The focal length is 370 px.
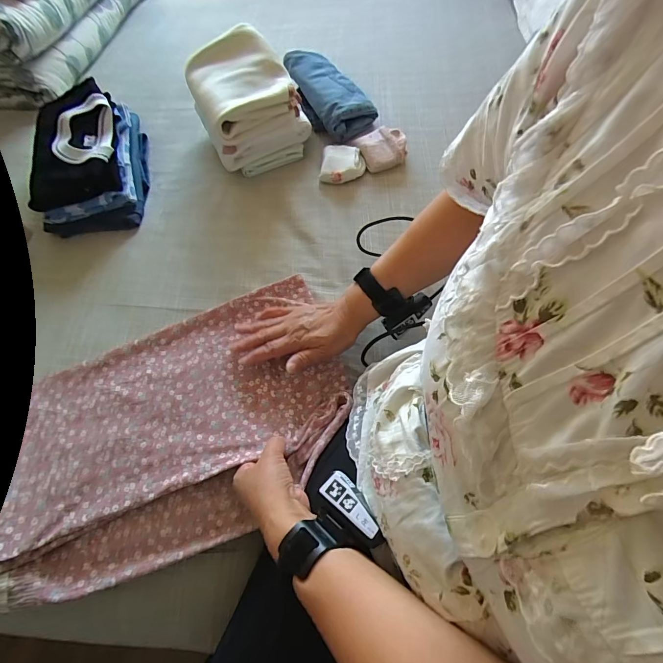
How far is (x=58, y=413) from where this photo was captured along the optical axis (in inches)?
18.77

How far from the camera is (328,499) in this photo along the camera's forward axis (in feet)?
1.125

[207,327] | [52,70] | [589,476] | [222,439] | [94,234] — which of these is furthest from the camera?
[52,70]

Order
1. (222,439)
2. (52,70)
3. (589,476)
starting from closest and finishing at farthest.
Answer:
(589,476) → (222,439) → (52,70)

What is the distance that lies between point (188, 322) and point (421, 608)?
43.0cm

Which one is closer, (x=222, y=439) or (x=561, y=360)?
(x=561, y=360)

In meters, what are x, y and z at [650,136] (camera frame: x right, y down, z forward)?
(0.123, -0.075, 0.145)

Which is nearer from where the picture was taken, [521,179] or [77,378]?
[521,179]

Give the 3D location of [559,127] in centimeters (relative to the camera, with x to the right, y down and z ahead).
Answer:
(10.7, -9.6, 17.6)

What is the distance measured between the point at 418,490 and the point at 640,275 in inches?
8.37

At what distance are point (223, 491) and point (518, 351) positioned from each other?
396 millimetres

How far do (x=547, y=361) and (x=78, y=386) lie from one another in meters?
0.545

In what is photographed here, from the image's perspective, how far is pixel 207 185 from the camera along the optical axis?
0.694 m

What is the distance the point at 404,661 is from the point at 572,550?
0.152 m

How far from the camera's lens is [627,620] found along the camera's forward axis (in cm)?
13.7

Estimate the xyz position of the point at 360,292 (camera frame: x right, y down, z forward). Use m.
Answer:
(0.036, -0.049, 0.467)

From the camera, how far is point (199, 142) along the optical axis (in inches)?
29.44

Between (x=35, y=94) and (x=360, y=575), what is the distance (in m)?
1.113

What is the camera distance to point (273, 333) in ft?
1.619

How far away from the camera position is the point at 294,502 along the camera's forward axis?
367mm

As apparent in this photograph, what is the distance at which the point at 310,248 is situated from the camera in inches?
23.93

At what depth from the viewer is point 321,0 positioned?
1.082 metres

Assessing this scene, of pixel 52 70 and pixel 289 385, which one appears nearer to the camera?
pixel 289 385
